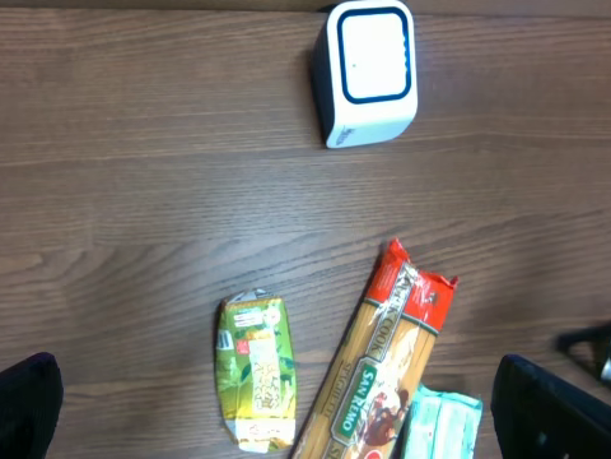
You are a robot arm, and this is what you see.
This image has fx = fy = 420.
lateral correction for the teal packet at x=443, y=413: right
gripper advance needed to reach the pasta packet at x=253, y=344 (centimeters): 21.9
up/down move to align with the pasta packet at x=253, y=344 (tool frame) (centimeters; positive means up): -18.4
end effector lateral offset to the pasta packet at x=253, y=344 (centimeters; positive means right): -1.7
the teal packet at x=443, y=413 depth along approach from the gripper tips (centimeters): 21.2
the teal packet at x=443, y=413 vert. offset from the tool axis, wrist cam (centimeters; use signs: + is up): -26.5
